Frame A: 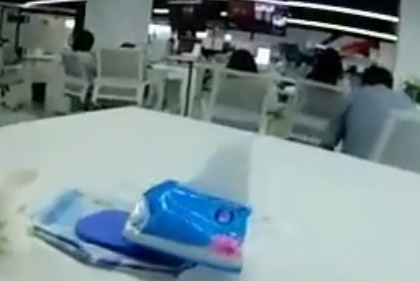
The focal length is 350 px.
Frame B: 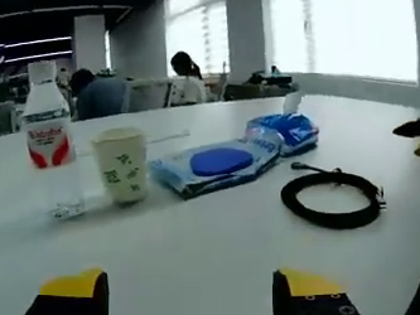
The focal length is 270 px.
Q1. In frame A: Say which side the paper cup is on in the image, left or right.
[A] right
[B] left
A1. [B] left

